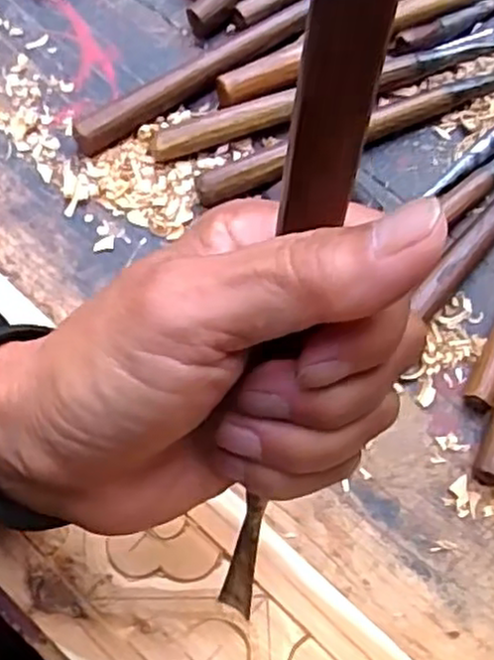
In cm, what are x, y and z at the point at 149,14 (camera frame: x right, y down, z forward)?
(-5.9, -18.9, 46.3)

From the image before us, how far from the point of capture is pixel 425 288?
36.8 centimetres

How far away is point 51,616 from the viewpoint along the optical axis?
12.03 inches

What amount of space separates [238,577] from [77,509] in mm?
90

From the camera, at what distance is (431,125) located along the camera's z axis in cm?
41.9

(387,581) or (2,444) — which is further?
(387,581)

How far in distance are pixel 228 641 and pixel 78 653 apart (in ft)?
0.212

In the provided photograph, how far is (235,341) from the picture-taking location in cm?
17.7

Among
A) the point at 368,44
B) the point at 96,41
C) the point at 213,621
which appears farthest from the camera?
the point at 96,41

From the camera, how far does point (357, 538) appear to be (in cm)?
33.6

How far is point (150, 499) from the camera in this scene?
0.722ft

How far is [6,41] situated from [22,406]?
0.329 meters

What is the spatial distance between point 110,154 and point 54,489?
25.5cm

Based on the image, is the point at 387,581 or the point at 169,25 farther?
the point at 169,25

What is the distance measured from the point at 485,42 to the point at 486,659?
33.6 centimetres

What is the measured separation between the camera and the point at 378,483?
1.132 ft

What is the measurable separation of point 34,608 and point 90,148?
24.5 centimetres

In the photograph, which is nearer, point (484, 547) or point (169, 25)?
point (484, 547)

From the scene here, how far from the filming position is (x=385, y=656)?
0.292 m

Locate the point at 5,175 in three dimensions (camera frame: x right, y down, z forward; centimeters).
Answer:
(-13.4, -8.5, 41.9)

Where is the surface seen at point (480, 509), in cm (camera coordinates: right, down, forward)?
(11.2, 8.6, 33.8)

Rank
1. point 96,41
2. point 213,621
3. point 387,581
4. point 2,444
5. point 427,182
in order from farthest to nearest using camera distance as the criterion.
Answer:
1. point 96,41
2. point 427,182
3. point 387,581
4. point 213,621
5. point 2,444

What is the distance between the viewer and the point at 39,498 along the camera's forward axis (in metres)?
0.218
